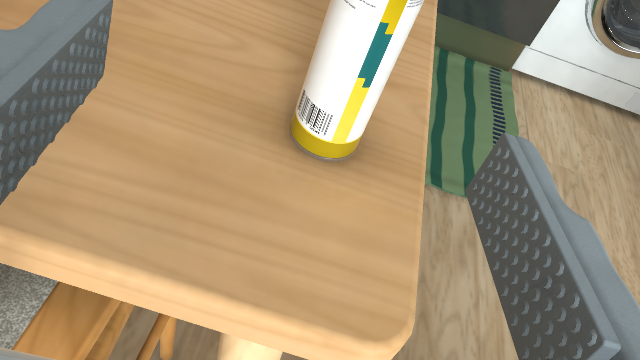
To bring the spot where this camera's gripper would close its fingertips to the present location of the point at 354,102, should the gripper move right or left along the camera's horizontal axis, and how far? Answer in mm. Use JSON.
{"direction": "right", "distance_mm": 27}

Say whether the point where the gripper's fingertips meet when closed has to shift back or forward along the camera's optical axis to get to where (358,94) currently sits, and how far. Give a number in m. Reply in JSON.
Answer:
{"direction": "forward", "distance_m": 0.223}

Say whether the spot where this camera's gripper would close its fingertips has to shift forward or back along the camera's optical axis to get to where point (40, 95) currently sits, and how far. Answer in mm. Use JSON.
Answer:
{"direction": "back", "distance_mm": 44}

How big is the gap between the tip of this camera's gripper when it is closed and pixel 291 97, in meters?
0.313

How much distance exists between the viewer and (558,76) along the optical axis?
2.068 meters

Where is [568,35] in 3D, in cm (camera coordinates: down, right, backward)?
(-51.8, 89.1, -194.6)

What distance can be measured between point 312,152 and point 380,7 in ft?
0.422

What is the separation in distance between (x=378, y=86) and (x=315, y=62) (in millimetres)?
46

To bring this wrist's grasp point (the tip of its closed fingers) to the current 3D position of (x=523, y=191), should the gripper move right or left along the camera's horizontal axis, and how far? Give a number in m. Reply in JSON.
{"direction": "right", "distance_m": 0.051}

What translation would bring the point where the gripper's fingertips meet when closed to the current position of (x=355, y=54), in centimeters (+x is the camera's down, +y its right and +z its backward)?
(-6.0, 2.6, -19.9)

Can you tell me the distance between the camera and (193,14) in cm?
49.2

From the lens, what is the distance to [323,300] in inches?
13.14

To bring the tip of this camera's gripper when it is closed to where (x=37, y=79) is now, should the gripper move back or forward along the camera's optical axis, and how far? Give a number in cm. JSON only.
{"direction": "back", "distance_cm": 4.8}

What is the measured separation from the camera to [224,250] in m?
0.338

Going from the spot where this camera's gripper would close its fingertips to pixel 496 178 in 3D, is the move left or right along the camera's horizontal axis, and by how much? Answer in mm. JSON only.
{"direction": "right", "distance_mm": 50}

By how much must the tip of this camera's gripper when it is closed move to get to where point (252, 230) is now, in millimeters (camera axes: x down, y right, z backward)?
(53, -41, -209)

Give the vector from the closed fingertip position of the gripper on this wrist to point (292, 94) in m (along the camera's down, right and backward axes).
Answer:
(-0.052, -0.020, -0.311)

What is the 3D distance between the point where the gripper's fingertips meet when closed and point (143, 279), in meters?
0.210

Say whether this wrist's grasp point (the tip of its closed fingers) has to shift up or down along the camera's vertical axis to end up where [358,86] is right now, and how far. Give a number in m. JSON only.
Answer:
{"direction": "up", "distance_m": 0.042}
